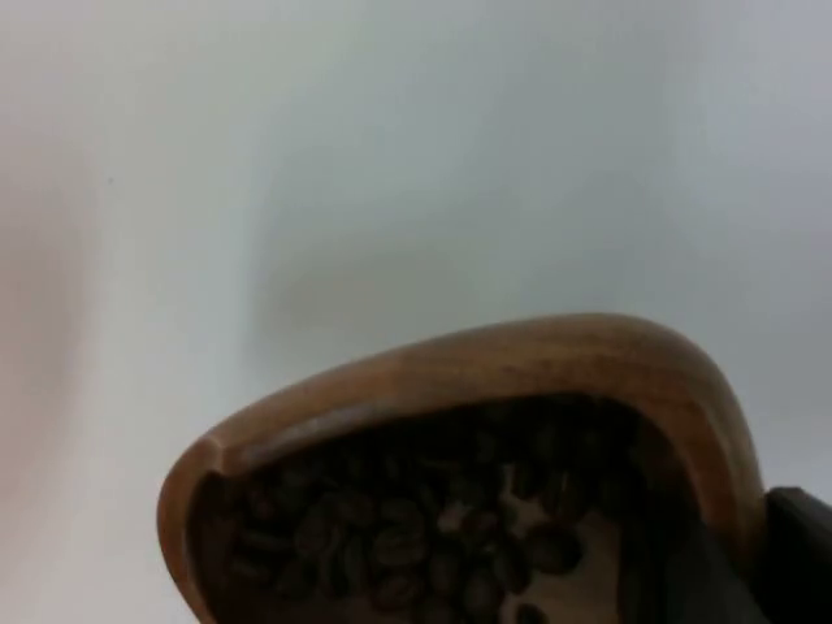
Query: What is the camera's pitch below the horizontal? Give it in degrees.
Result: 85 deg.
